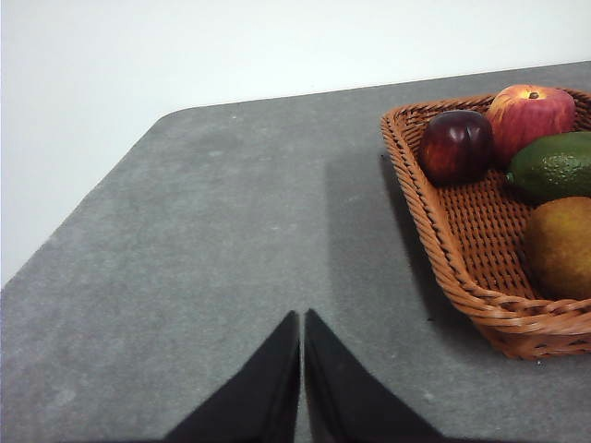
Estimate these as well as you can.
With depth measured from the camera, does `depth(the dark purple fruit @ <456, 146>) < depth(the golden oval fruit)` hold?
no
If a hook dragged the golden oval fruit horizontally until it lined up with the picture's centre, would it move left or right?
left
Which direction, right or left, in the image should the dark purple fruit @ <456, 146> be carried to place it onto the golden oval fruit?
right
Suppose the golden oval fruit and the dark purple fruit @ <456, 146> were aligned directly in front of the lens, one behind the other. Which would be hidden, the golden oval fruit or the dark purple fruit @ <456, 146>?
the dark purple fruit
